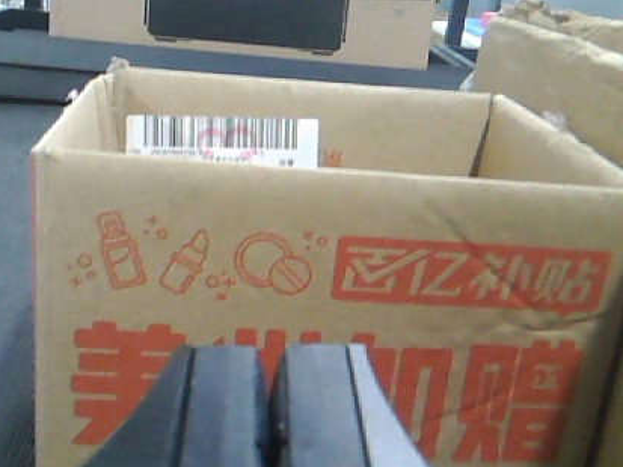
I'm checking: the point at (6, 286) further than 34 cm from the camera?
Yep.
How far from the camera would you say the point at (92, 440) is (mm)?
260 mm.
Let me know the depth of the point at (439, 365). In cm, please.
25.8 cm.
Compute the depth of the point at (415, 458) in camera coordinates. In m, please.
0.082 m.
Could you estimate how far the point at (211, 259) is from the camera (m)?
0.234 m.
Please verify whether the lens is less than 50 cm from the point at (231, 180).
Yep.
